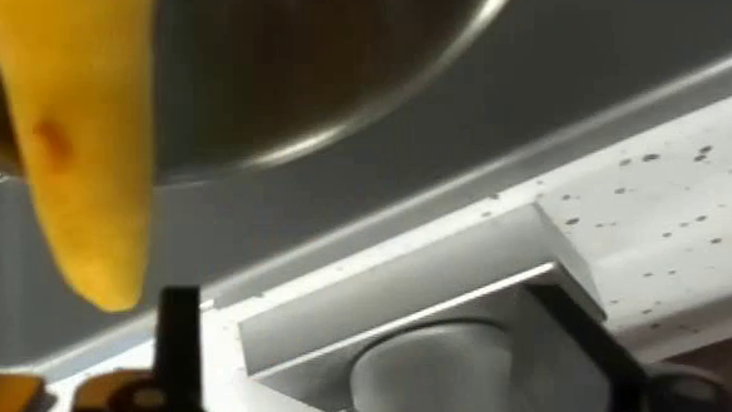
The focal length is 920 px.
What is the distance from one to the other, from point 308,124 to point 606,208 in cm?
9.7

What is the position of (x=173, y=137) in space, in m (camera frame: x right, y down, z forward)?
(-0.043, -0.015, 0.201)

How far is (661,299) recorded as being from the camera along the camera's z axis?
0.320m

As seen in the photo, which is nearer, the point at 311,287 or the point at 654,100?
the point at 654,100

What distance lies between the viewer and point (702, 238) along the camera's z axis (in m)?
0.284

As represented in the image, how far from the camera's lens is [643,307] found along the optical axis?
32.4 cm

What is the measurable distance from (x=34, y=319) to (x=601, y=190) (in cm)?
16.9

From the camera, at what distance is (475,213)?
0.246 meters

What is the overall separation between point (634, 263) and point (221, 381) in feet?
0.449

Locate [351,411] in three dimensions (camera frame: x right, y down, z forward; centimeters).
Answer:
(-0.5, 6.5, 29.1)

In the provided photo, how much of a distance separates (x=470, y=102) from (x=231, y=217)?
0.235ft

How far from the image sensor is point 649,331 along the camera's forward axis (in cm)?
34.5

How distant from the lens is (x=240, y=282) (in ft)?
0.814

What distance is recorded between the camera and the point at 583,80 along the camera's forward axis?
20.8 cm

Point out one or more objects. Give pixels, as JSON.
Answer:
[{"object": "carrot toy", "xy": [74, 10]}, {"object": "silver pot", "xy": [312, 34]}]

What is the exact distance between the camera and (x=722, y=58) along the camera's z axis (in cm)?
20.2
